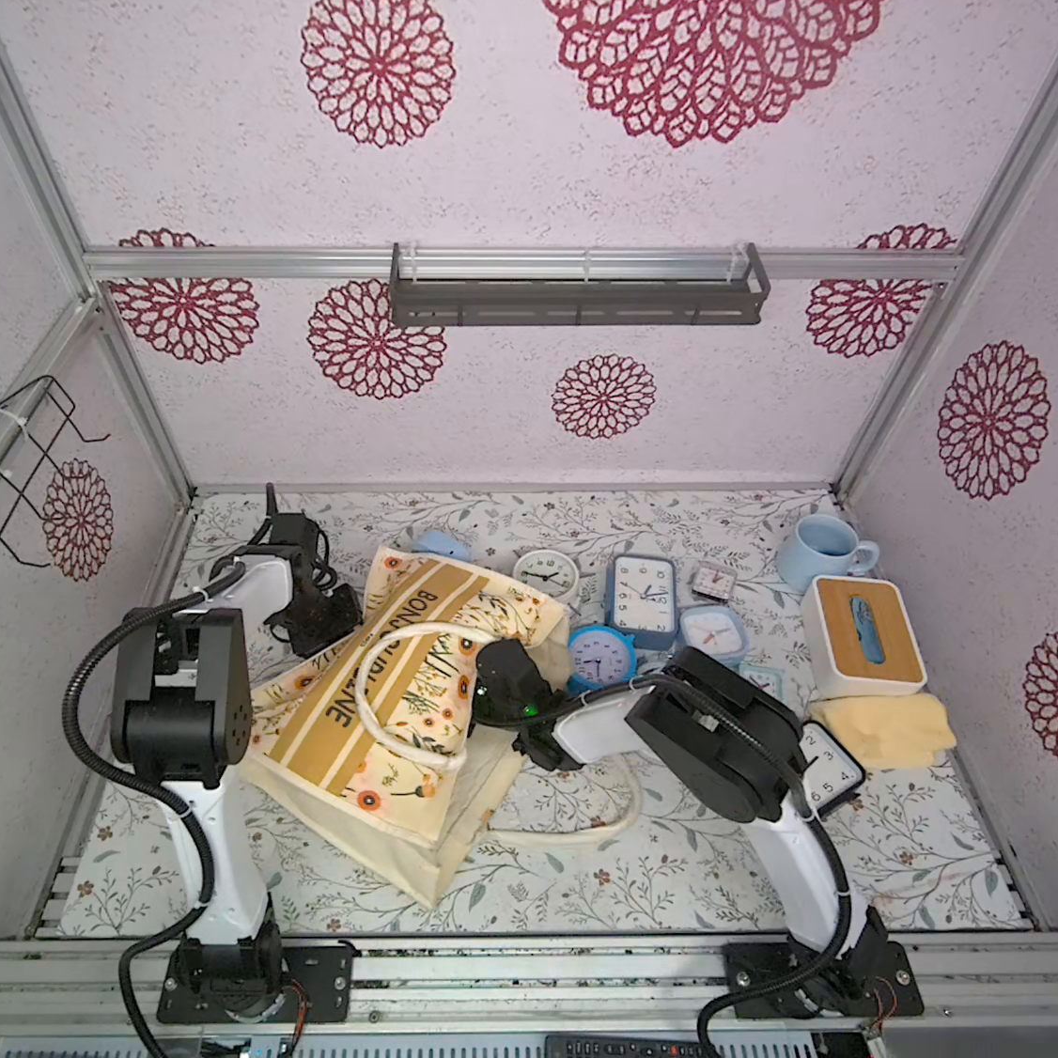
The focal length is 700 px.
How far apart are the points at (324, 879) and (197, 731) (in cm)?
38.0
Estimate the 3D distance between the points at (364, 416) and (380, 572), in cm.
31.3
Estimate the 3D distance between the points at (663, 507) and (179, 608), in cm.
85.9
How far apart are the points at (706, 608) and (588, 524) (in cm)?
24.4
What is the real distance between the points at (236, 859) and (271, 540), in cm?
36.7
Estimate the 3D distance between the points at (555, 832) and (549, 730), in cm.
18.3
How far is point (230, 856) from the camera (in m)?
0.60
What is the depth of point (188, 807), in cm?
57.0
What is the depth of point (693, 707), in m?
0.63
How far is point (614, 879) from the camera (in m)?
0.83
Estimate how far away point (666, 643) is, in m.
1.01
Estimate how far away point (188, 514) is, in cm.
123.8
